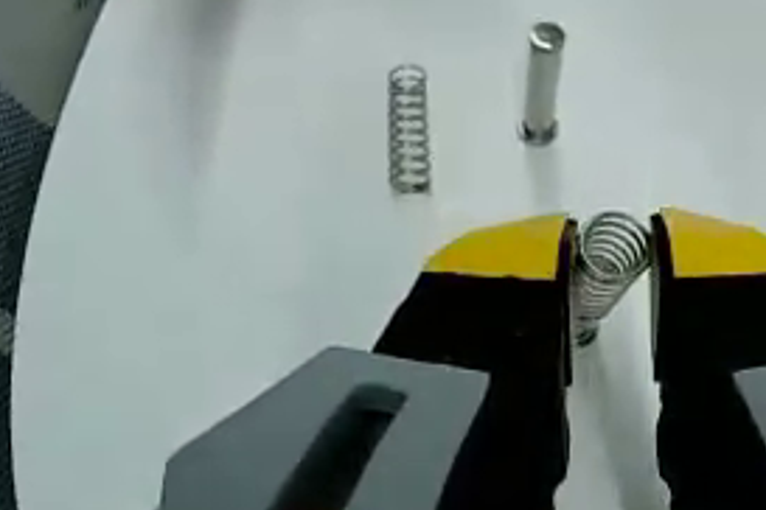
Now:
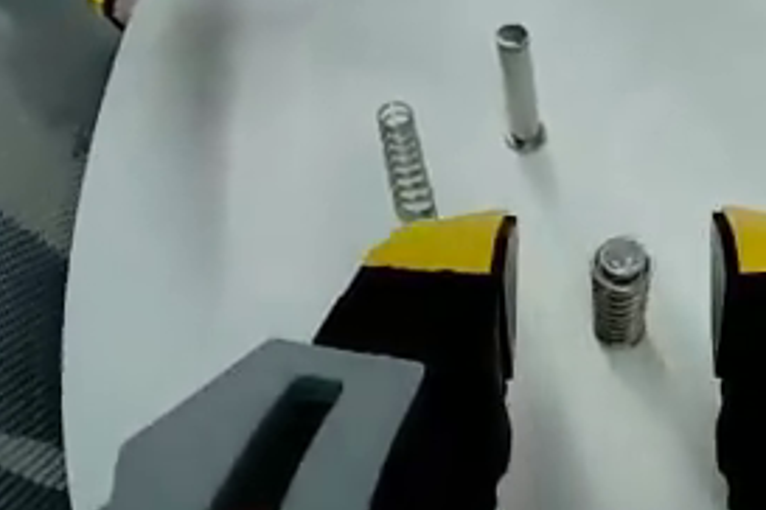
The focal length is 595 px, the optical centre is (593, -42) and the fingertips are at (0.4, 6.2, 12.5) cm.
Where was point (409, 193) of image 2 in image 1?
[409, 164]
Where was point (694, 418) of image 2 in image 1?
[634, 420]
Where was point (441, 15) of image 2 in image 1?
out of view
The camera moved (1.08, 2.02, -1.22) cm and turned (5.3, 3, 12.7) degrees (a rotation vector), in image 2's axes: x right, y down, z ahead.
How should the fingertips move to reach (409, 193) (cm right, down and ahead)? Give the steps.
Match in image 1: (409, 164)
Lens distortion: noticeable, but triangulation still works here
Without the rotation = (409, 164) rotated by (-5.3, -3, -12.7) degrees = (426, 273)
Disparity in y = 273 - 193 = 80 px
Pixels from centre = 273 - (-42) = 315 px
Depth = (focal length * move down - pixels from centre * move ahead) / disparity = (595 * 2.02 - 315 * (-1.22)) / 80 = (1201.9 - (-384.3)) / 80 = 1586.2 / 80 = 19.8 cm
Right of the camera ≈ -6.7 cm
Down from the camera ≈ 8.6 cm
From the fingertips = (right, down, depth) - fingertips = (-6.7, 8.6, 19.8) - (0.4, 6.2, 12.5) = (-7.1, 2.4, 7.3) cm
Would the fingertips close on that exact spot? no
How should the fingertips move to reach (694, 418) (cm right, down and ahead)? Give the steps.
Match in image 1: (634, 420)
Lens distortion: too large to triangulate
Depth by eye ≈ 13.8 cm
Right of the camera ≈ 3.0 cm
Down from the camera ≈ 13.9 cm
From the fingertips = (right, down, depth) - fingertips = (3.0, 13.9, 13.8) - (0.4, 6.2, 12.5) = (2.6, 7.7, 1.3) cm
Would the fingertips close on that exact spot? no
